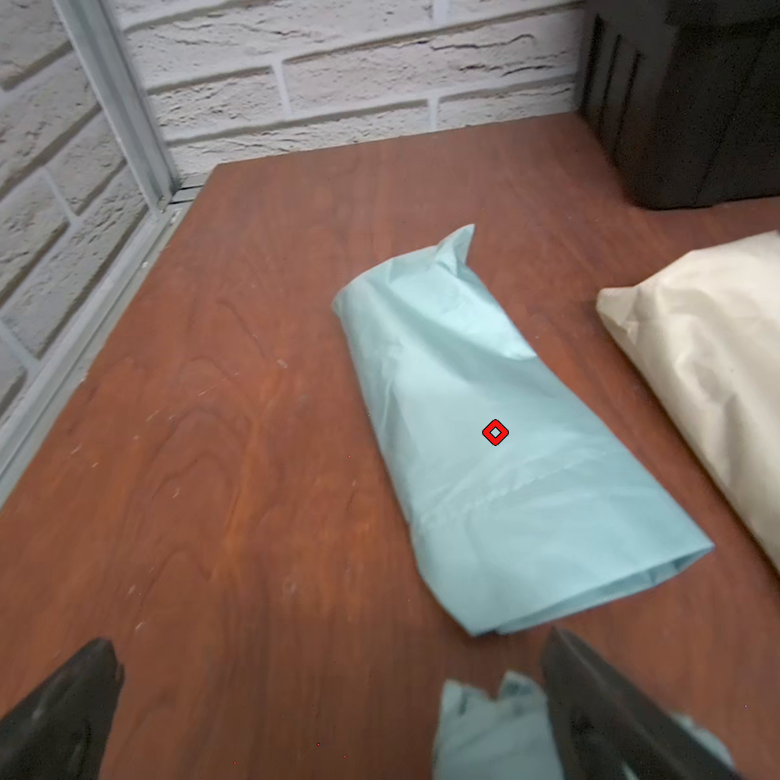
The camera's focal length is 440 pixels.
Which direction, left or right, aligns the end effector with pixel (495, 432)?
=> right
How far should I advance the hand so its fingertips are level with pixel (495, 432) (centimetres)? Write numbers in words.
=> seven centimetres
